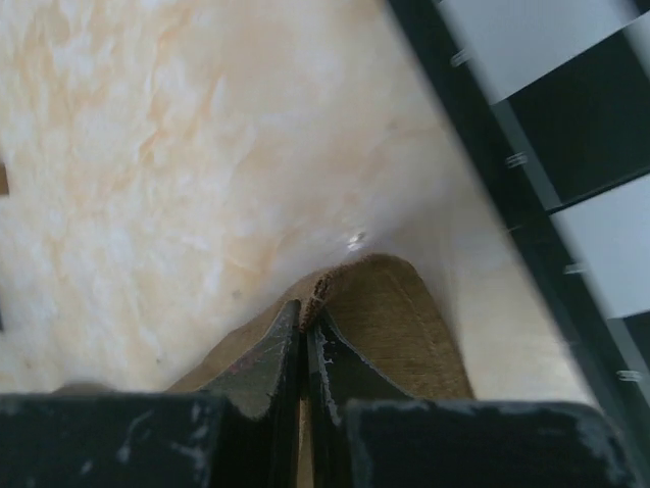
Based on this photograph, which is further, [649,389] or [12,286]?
[12,286]

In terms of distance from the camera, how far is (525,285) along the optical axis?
6.33 inches

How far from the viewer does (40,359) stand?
399 millimetres

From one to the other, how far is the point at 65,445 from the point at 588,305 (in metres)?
0.142

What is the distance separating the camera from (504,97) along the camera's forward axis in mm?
131

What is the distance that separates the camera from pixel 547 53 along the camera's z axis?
0.123 m

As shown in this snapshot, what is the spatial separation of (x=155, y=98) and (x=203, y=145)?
0.041 metres

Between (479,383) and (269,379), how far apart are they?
12.7 centimetres

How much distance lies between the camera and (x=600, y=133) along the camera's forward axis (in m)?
0.121

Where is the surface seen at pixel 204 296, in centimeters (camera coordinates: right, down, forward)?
(-7.0, 3.1, 25.5)

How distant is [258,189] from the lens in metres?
0.215

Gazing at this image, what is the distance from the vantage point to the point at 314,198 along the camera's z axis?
0.653ft

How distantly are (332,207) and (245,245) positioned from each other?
5.8 centimetres

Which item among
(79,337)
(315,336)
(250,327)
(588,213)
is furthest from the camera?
(79,337)

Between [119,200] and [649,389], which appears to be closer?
[649,389]

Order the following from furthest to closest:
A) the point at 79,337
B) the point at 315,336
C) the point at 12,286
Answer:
the point at 12,286 > the point at 79,337 > the point at 315,336

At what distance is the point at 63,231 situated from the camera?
0.320 meters

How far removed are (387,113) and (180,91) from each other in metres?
0.116

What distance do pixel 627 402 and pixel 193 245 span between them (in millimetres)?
208

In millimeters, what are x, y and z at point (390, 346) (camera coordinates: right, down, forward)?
(26, 41, 177)

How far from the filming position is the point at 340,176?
0.189 meters

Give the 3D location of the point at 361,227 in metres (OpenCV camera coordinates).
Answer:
(0.016, -0.007, 0.190)

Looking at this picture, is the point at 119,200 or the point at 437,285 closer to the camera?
the point at 437,285
